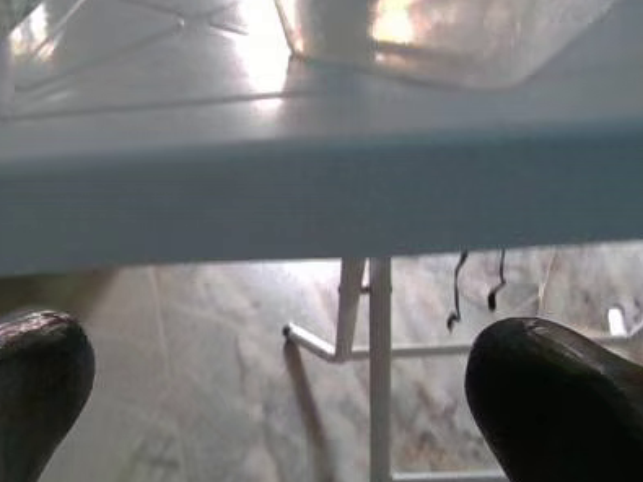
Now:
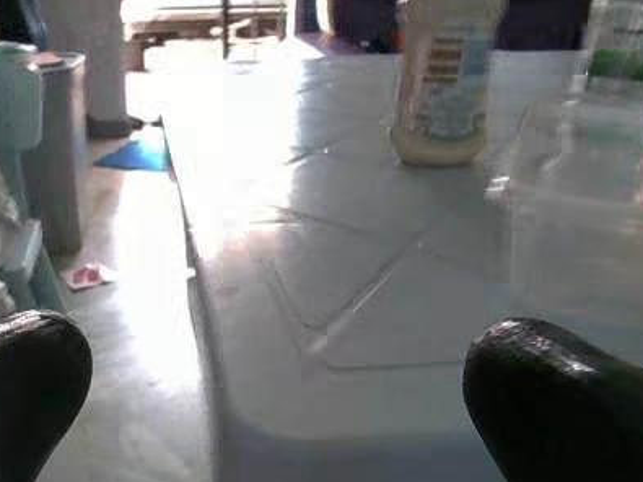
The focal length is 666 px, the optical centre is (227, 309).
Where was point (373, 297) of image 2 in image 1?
[108, 63]
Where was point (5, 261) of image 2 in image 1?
hidden
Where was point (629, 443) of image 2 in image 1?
on the gripper
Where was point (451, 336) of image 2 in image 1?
[136, 89]
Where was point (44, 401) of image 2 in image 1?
on the gripper
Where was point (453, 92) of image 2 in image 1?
out of view
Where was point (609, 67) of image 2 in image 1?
out of view
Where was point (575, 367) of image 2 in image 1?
on the gripper
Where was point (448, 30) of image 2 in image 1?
out of view
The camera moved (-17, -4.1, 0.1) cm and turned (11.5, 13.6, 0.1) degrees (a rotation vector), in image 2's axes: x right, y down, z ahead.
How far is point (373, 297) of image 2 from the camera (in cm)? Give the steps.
In image 1: (108, 63)
Lens distortion: small
Without the rotation = (108, 63) rotated by (-11.5, -13.6, -0.1) degrees = (-55, 195)
Disparity in x = -55 − 373 = -428 px
Pixels from centre = -55 − 227 = -282 px
Depth = (focal length × move right − pixels from centre × move ahead) / disparity = (666 × (-17) − (-282) × 0.1) / (-428) = (-11322 − (-28.2)) / (-428) = -11293.8 / (-428) = 26.4 cm
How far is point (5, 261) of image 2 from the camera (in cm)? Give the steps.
In image 1: hidden, so can't triangulate
Depth by eye ≈ 120.8 cm
